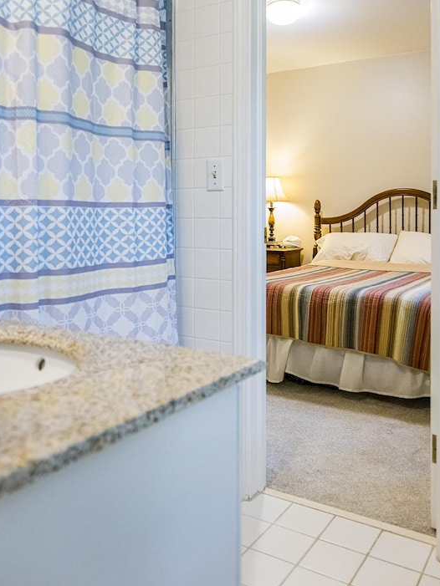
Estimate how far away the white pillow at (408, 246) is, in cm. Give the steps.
Opposite edges: (389, 259), (431, 259)
Physical size ≈ 34.8 cm
Size in the image = 431 − 389 = 42 px
Focal length ≈ 560 px
Distance = focal length × physical size ÷ size in the image = 560 × 34.8 ÷ 42 = 464.0 cm
